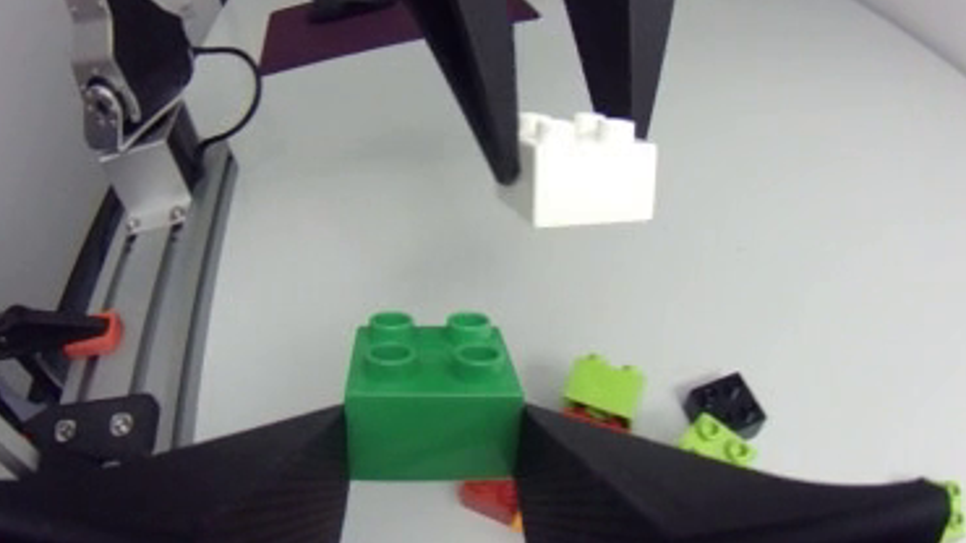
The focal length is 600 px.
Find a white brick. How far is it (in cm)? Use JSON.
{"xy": [583, 173], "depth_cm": 13.1}
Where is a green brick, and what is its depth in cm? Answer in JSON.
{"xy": [437, 390], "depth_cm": 10.3}
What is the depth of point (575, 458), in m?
0.071
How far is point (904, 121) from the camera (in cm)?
44.9
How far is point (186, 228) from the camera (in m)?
0.395
